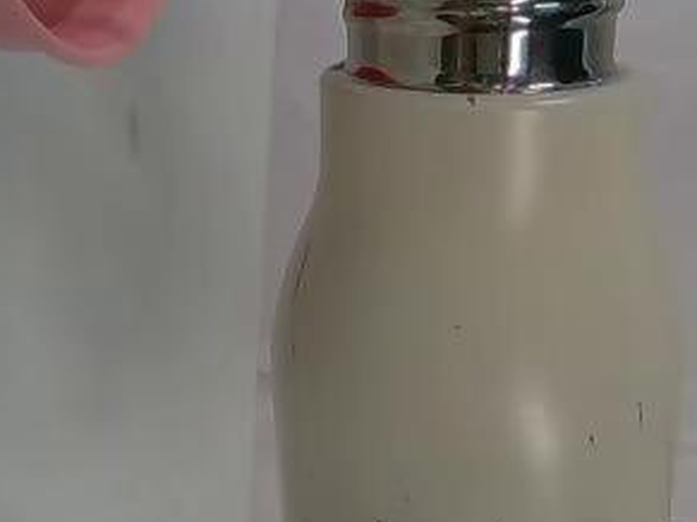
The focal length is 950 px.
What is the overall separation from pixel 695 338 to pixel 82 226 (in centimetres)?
35.1

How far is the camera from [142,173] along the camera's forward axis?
36.3 centimetres

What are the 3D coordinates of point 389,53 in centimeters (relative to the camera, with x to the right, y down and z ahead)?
(0.6, -2.7, 12.5)

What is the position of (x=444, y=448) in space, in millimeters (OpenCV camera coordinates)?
(13, 26, 130)

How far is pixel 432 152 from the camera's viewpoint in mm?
121

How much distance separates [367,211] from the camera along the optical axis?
0.13m

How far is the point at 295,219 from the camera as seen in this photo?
581mm

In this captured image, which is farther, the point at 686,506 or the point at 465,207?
the point at 686,506

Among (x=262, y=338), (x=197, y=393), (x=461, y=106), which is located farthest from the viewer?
(x=262, y=338)

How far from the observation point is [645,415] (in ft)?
0.45

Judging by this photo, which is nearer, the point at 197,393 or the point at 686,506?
the point at 197,393

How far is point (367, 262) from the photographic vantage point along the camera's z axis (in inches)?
5.08

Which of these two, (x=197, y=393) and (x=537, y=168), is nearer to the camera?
(x=537, y=168)

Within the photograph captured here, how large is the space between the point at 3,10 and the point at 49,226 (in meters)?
0.18

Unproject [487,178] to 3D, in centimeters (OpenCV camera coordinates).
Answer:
(1.8, -1.1, 12.0)

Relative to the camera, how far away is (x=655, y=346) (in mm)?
135

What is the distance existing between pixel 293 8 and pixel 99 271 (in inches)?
11.77

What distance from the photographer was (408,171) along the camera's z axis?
123mm

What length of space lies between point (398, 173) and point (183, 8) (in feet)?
0.97

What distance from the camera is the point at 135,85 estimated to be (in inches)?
13.96

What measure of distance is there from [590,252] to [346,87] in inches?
1.57

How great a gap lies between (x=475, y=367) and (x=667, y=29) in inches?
18.20

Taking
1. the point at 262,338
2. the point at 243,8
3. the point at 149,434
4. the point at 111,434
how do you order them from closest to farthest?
1. the point at 111,434
2. the point at 149,434
3. the point at 243,8
4. the point at 262,338
